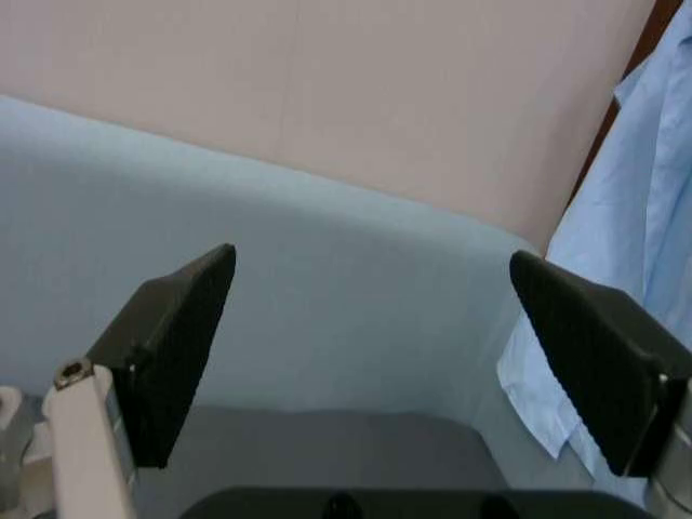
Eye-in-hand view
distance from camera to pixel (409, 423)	83.4 centimeters
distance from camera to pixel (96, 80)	55.7 centimeters
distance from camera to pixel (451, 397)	88.2 centimeters
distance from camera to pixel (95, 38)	54.1 centimeters
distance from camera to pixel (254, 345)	72.5 centimeters
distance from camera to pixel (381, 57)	66.3 centimeters
